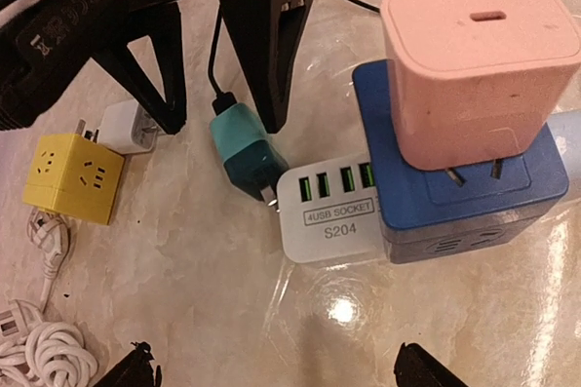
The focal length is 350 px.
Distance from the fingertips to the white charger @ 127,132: 21cm.
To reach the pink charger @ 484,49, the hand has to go right.
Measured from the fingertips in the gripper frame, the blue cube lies 4cm to the right, 5cm up and 1cm forward.
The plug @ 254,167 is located 10cm from the end effector's fingertips.
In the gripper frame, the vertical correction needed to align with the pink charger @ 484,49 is 9cm up.
